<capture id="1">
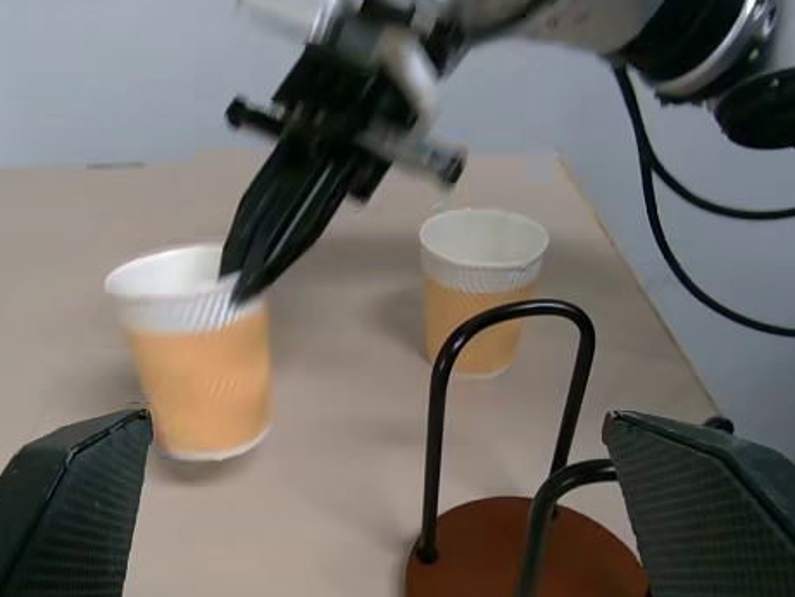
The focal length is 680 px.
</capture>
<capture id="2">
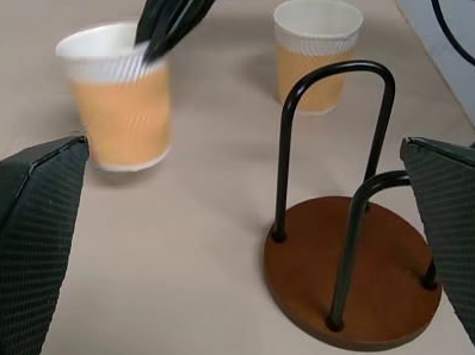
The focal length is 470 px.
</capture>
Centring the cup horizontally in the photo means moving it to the right.
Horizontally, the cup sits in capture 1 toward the left.
